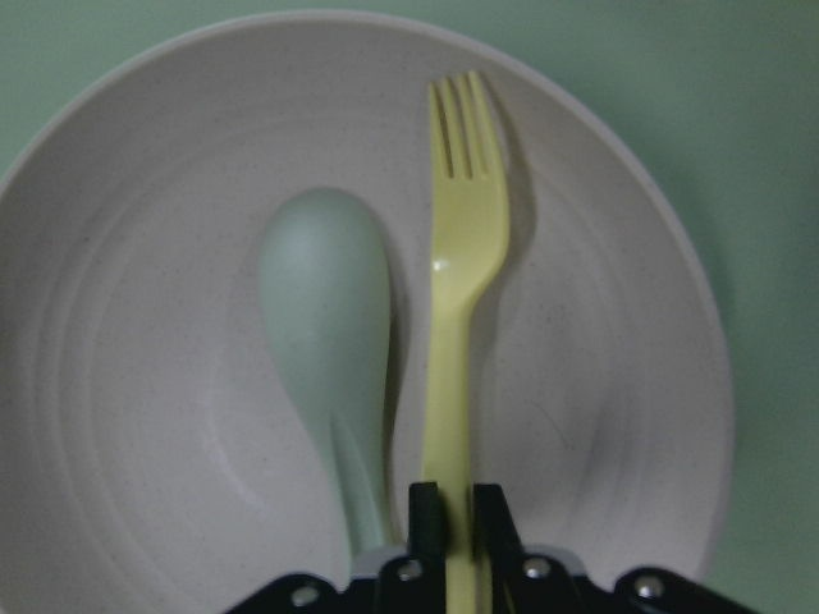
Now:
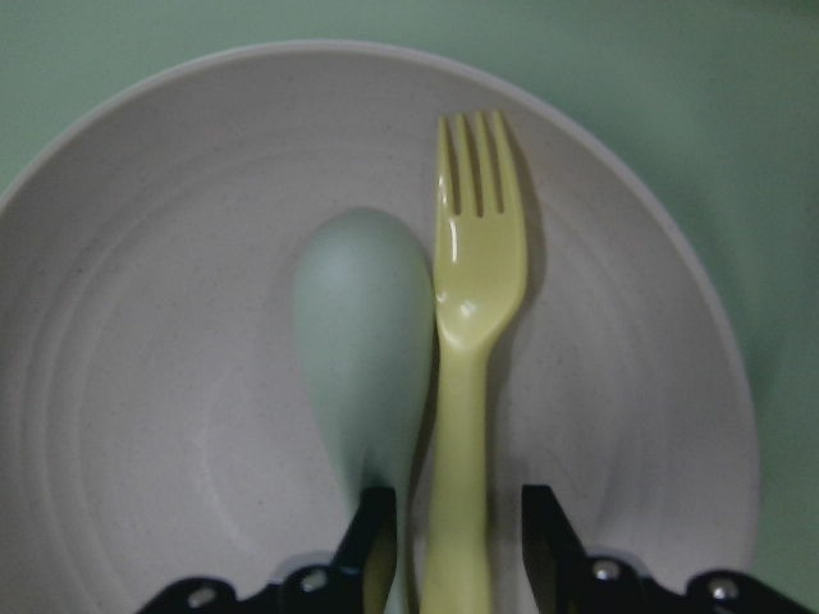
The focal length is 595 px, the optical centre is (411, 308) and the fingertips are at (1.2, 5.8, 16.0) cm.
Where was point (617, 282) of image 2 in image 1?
[602, 242]
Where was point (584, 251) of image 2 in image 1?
[570, 213]
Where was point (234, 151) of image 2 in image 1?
[234, 121]
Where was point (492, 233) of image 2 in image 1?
[478, 194]
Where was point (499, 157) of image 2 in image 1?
[481, 119]
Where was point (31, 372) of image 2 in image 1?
[42, 339]
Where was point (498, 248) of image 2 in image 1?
[483, 209]
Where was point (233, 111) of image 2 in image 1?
[232, 82]
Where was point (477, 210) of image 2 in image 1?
[468, 173]
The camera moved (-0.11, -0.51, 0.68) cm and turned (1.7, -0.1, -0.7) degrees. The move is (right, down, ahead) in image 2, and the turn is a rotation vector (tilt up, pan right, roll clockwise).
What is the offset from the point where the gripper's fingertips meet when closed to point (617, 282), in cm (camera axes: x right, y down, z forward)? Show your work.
Match in image 1: (602, 242)
Lens distortion: small
Without the rotation = (602, 242) rotated by (-1.7, 0.1, 0.7) degrees = (603, 262)
Parallax in y = 262 - 282 = -20 px
Pixels from centre = 262 - 308 = -46 px
Depth = (focal length · move down - pixels from centre · move ahead) / parallax = (595 · (-0.51) - (-46) · 0.68) / (-20) = (-303.45 - (-31.28)) / (-20) = -272.17 / (-20) = 13.6 cm
Right of the camera = (x - centre x) · depth / focal length = (617 - 411) · 13.6 / 595 = 4.7 cm
Down from the camera = (y - centre y) · depth / focal length = (282 - 308) · 13.6 / 595 = -0.6 cm
Offset = (right, down, depth) - fingertips = (4.7, -0.6, 13.6) - (1.2, 5.8, 16.0) = (3.5, -6.4, -2.4) cm
Would closing now pinch that exact spot? no
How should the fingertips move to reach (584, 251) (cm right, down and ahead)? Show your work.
Match in image 1: (570, 213)
Lens distortion: small
Without the rotation = (570, 213) rotated by (-1.7, 0.1, 0.7) degrees = (571, 233)
Parallax in y = 233 - 251 = -18 px
Pixels from centre = 233 - 308 = -75 px
Depth = (focal length · move down - pixels from centre · move ahead) / parallax = (595 · (-0.51) - (-75) · 0.68) / (-18) = (-303.45 - (-51)) / (-18) = -252.45 / (-18) = 14.0 cm
Right of the camera = (x - centre x) · depth / focal length = (584 - 411) · 14.0 / 595 = 4.1 cm
Down from the camera = (y - centre y) · depth / focal length = (251 - 308) · 14.0 / 595 = -1.3 cm
Offset = (right, down, depth) - fingertips = (4.1, -1.3, 14.0) - (1.2, 5.8, 16.0) = (2.9, -7.1, -2.0) cm
Would closing now pinch that exact spot? no
